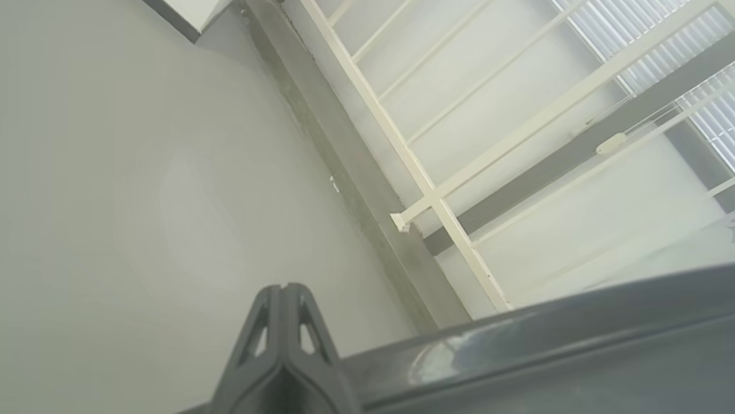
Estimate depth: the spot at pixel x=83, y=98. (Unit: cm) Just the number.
83.4
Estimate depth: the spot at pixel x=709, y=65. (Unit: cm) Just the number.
98.4
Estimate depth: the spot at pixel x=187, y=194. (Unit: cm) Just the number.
90.1
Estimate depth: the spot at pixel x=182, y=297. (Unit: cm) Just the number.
74.6
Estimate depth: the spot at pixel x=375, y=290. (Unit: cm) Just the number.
123.2
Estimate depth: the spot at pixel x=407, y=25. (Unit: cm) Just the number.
128.4
